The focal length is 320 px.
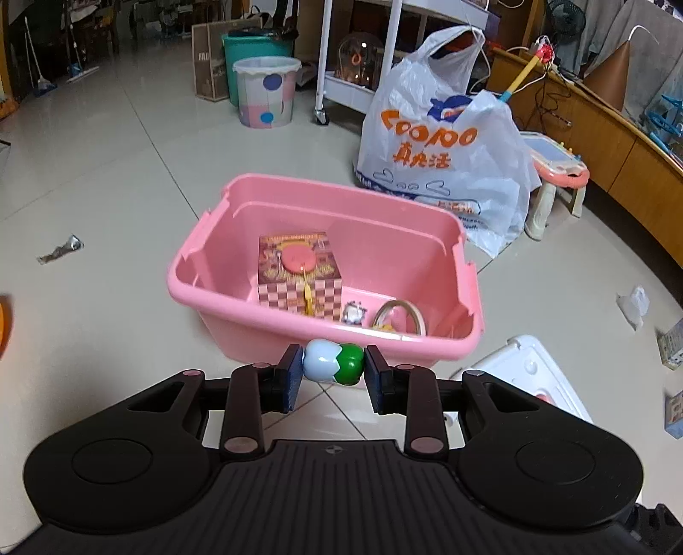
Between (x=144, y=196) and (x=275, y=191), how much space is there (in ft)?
1.267

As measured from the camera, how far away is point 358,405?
0.349m

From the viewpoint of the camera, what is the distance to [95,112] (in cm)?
93.3

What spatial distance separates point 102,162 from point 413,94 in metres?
0.793

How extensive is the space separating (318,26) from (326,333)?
108.3 centimetres

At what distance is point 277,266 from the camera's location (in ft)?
1.070

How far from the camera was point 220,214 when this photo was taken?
12.40 inches

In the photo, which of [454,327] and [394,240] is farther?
[394,240]

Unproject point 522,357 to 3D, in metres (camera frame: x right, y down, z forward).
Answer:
(0.274, 0.117, 0.389)

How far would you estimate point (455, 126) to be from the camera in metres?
0.453

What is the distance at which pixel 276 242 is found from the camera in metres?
0.367

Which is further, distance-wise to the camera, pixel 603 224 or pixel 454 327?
pixel 603 224

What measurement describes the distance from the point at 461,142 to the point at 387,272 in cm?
27.6

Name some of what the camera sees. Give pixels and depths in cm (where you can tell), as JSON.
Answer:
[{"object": "tape ring", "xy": [398, 314]}, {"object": "open pink bin", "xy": [299, 321], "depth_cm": 23.1}, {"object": "checkered box", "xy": [297, 280], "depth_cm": 30.9}, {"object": "white shopping bag", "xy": [444, 145], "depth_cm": 47.9}]

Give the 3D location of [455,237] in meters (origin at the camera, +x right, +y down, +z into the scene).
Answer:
(0.138, -0.044, 0.337)

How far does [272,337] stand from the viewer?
0.912 feet

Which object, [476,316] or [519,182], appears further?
[519,182]

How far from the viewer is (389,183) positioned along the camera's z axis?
575mm
